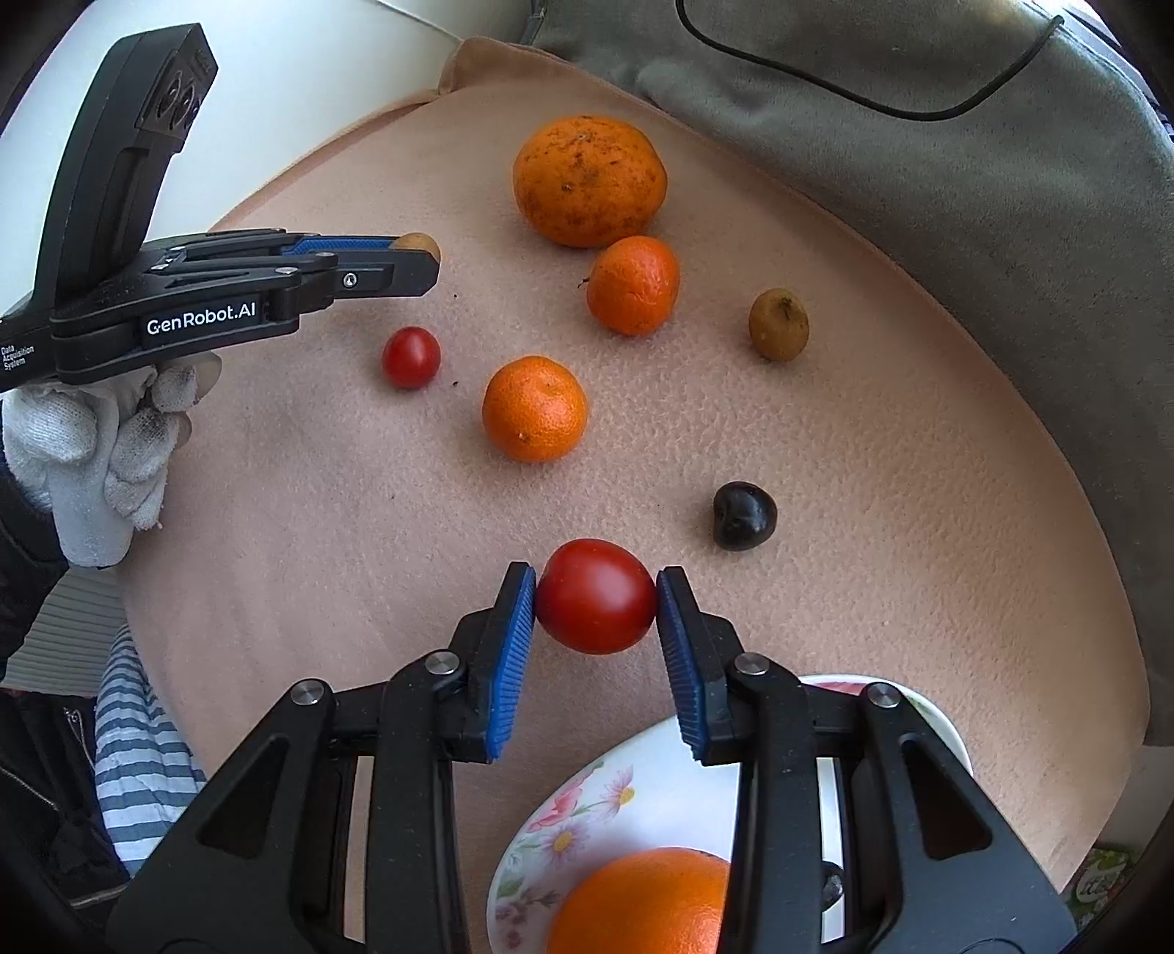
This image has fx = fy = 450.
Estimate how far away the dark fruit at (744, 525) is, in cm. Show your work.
Real size ≈ 2.4 cm
Edges: (744, 551), (746, 482)
Apparent size = √((746 − 744)² + (551 − 482)²) = 69 px
Distance from the camera = focal length × real size ÷ apparent size = 450 × 2.4 ÷ 69 = 15.7 cm
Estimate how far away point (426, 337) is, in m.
0.171
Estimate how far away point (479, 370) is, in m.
0.183
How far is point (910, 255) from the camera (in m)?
0.164
